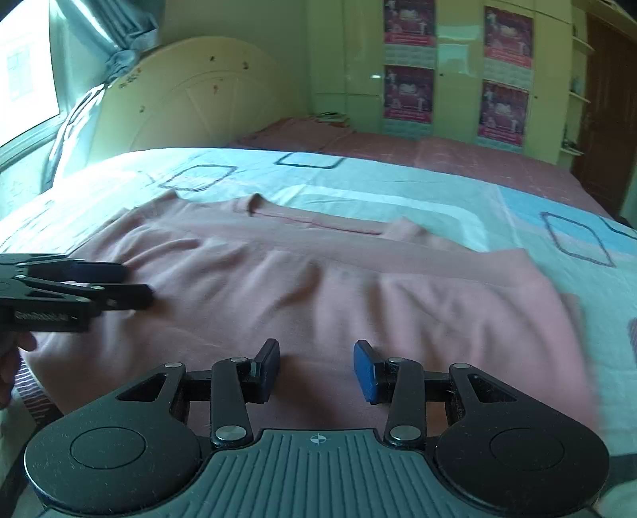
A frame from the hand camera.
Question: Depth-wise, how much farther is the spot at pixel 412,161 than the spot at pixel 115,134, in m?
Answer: Around 0.49 m.

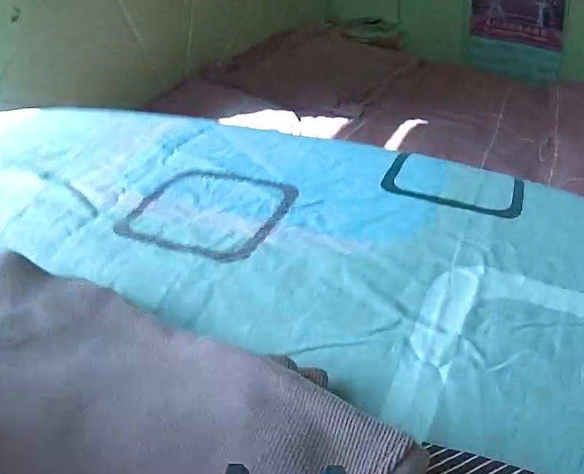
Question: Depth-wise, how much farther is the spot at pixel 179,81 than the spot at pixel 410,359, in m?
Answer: Around 1.11 m.

